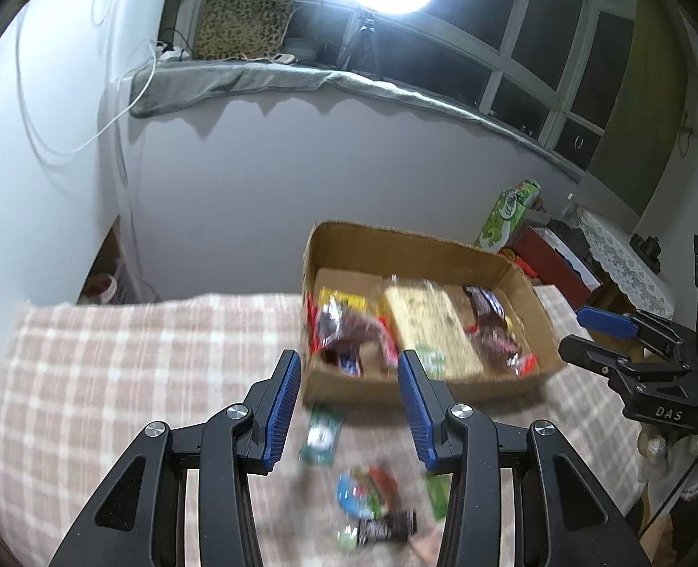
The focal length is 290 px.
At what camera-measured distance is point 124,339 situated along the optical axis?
0.198 m

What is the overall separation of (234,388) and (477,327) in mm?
241

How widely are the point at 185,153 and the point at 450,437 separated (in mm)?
642

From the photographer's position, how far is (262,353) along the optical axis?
234 mm

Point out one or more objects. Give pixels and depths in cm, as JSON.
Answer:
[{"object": "checked blanket", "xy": [122, 370], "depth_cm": 17.8}, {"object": "cardboard box", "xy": [401, 248], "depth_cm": 31.3}, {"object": "small dark packet", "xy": [387, 527], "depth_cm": 14.2}, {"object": "round blue-and-red snack", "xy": [366, 489], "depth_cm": 15.4}, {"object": "green packet", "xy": [323, 435], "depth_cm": 19.1}, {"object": "flat yellow pack", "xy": [429, 327], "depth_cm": 24.2}]

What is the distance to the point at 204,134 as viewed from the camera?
472 millimetres

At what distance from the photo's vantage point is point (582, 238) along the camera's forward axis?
90.2cm

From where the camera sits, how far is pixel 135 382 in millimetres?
176

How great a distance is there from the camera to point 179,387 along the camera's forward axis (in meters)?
0.189

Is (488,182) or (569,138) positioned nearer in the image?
(488,182)

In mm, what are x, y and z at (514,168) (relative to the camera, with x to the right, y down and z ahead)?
(536, -373, 764)

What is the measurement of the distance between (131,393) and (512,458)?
25.0 cm

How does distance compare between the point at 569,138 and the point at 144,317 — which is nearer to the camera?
the point at 144,317

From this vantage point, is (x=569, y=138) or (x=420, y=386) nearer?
(x=420, y=386)

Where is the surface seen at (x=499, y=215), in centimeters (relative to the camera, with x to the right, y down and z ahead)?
(51.0, -23.0, 85.8)

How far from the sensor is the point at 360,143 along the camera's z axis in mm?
596

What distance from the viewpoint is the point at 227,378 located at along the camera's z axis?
8.17 inches

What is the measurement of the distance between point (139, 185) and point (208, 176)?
0.554 feet
